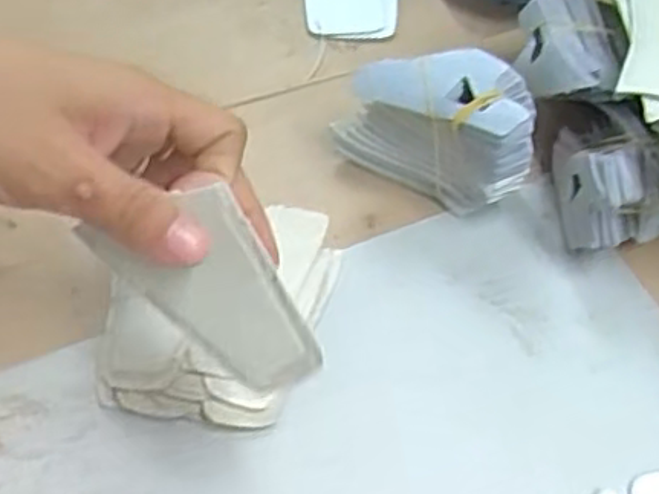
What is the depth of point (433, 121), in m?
0.429
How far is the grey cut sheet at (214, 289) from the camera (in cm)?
31.2
